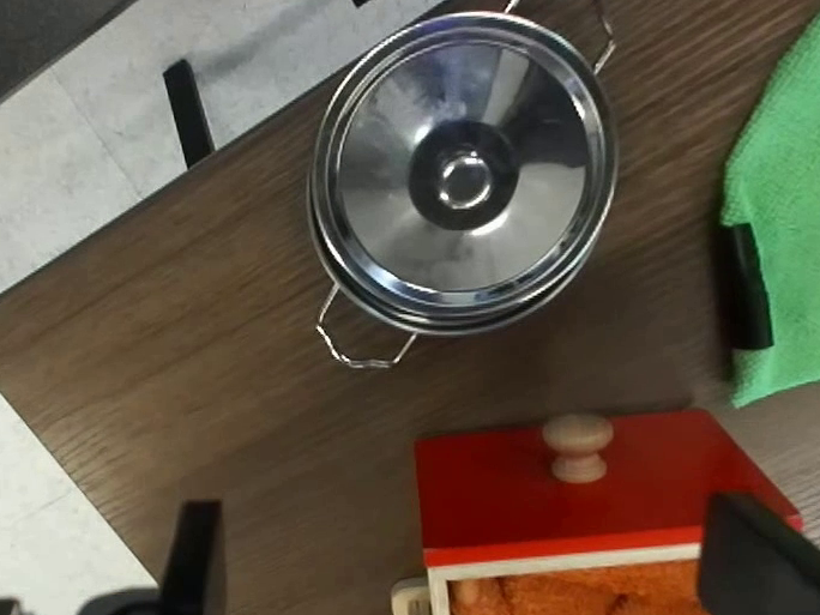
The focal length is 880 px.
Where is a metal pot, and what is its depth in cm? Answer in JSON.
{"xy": [464, 163], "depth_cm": 29.9}
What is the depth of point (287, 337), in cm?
35.7
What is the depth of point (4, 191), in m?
1.129
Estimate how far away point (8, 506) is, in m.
1.338
